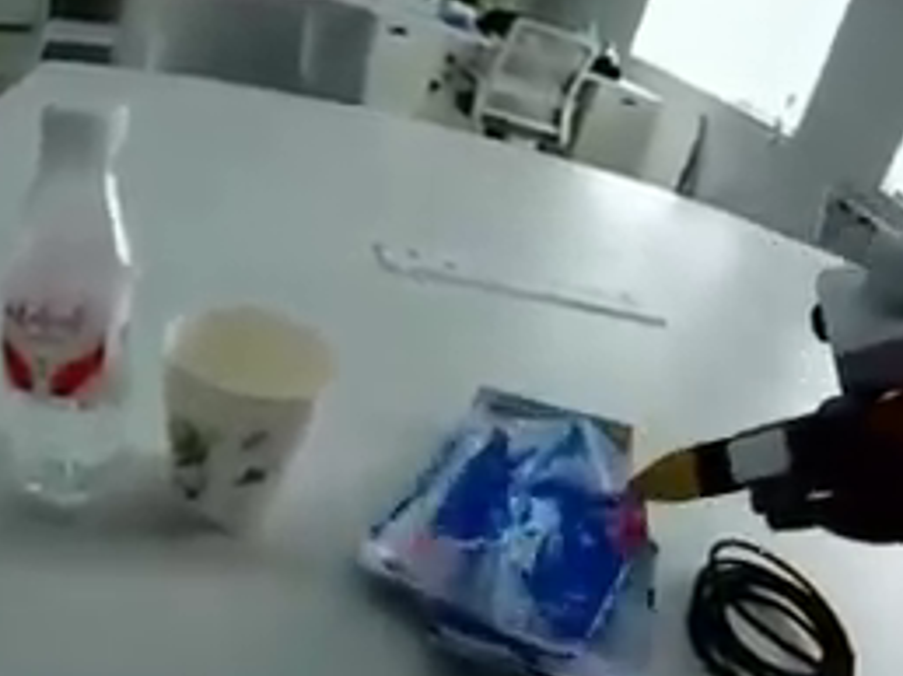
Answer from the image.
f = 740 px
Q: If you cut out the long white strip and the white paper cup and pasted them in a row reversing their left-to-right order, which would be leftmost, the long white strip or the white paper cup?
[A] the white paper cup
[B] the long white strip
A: B
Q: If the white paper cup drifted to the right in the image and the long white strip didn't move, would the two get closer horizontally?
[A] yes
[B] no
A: A
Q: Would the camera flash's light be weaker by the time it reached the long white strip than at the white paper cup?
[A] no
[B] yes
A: B
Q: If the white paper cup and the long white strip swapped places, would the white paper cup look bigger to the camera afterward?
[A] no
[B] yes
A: A
